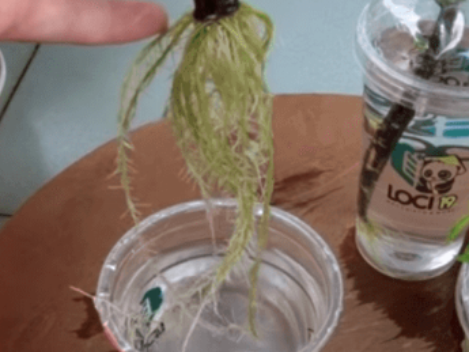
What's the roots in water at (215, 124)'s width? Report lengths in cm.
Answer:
5.3 centimetres
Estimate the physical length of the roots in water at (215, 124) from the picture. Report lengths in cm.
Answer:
11.3 centimetres
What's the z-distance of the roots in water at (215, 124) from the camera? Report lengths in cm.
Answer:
45.3 centimetres
